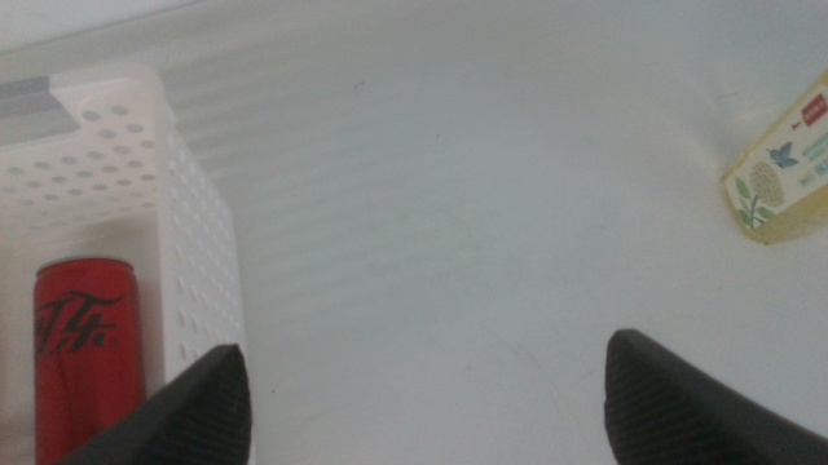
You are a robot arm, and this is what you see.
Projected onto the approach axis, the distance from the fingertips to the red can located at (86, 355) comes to 16.9 centimetres.
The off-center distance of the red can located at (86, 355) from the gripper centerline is 18.0 centimetres to the left.
